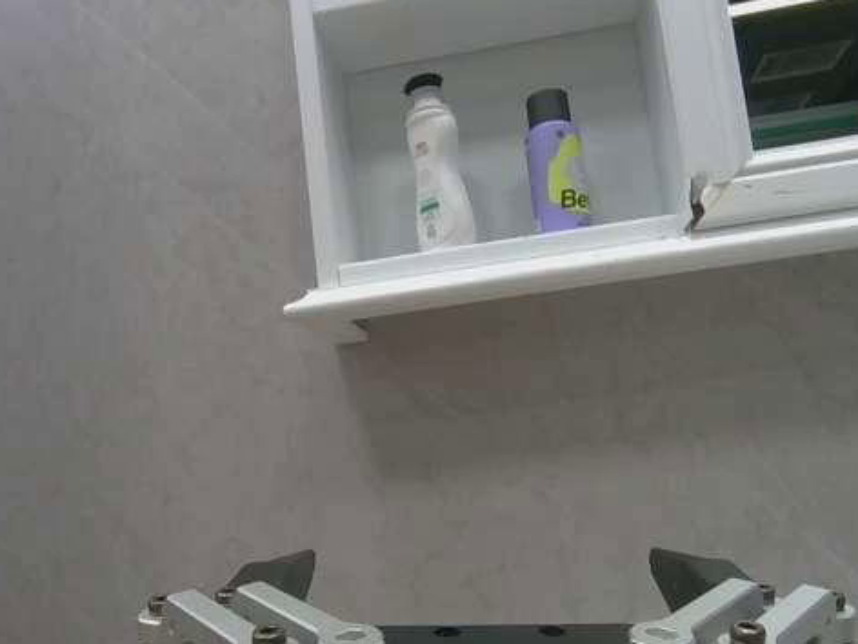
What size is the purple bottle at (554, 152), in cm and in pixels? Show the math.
True size ≈ 10.9 cm
Edge pixels: (545, 89), (565, 228)
Size in pixels = √((565 - 545)² + (228 - 89)²) = 140 px
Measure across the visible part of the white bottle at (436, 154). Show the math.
True size ≈ 13.6 cm
Edge pixels: (427, 73), (448, 246)
Size in pixels = √((448 - 427)² + (246 - 73)²) = 174 px
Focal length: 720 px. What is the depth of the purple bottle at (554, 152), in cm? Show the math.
Depth = focal length × true size / size in pixels = 720 × 10.9 / 140 = 56.1 cm
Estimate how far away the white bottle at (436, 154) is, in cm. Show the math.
Depth = focal length × true size / size in pixels = 720 × 13.6 / 174 = 56.3 cm
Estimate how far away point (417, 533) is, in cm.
60.9
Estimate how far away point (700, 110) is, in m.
0.489
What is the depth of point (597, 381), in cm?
59.5
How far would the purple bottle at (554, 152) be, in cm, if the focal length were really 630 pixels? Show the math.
Depth = focal length × true size / size in pixels = 630 × 10.9 / 140 = 49.0 cm
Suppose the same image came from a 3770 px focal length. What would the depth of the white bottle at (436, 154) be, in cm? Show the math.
Depth = focal length × true size / size in pixels = 3770 × 13.6 / 174 = 294.7 cm
